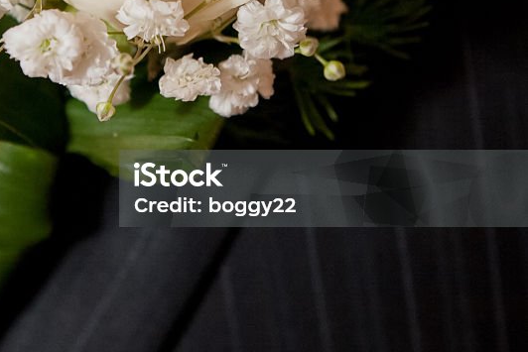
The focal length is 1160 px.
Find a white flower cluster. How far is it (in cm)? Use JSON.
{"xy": [69, 55], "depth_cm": 15.9}
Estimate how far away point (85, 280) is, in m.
0.23
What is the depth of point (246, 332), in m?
0.23
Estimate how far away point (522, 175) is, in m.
0.23
